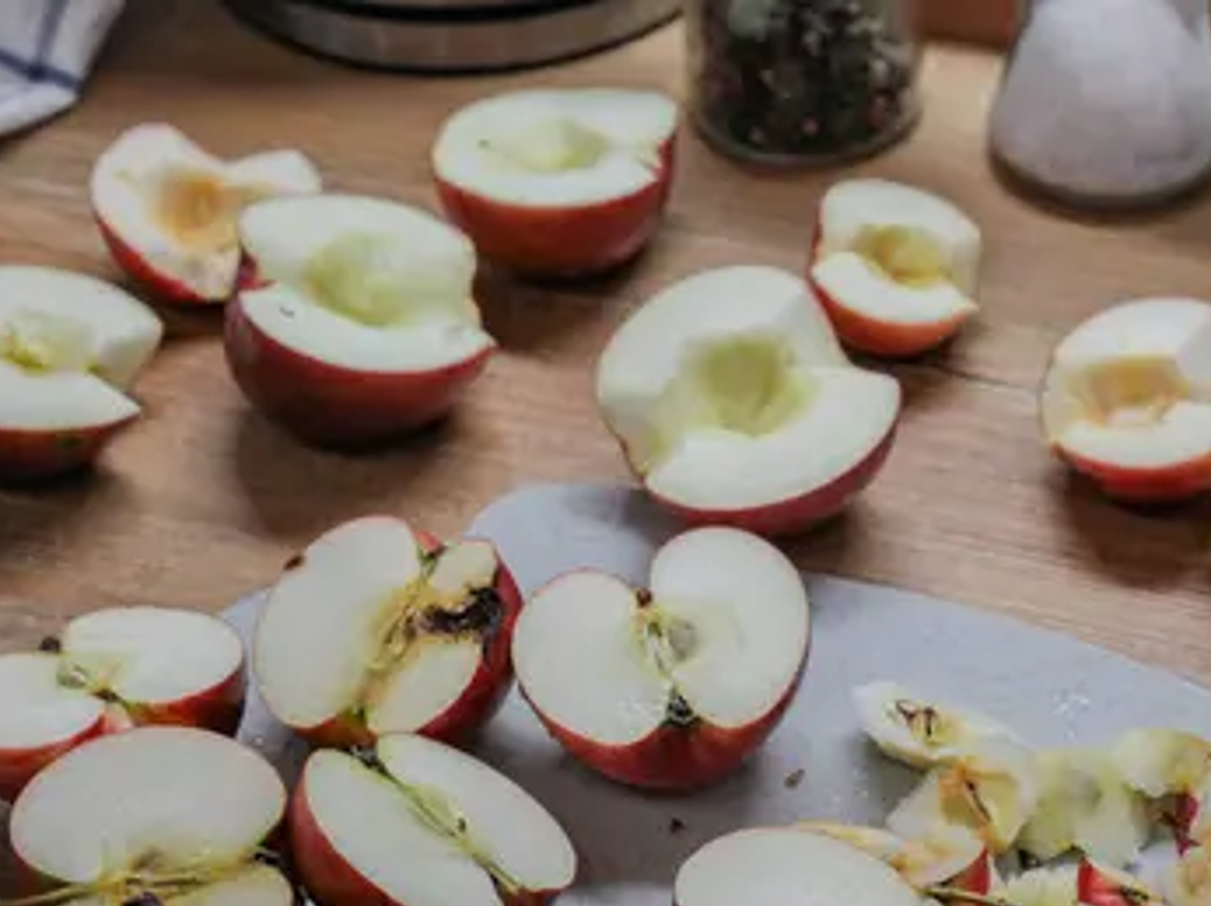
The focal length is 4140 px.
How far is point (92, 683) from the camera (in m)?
1.004
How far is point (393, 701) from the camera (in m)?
1.003
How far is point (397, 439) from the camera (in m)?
1.122
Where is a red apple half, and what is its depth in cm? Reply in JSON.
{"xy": [743, 404], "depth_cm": 109.7}
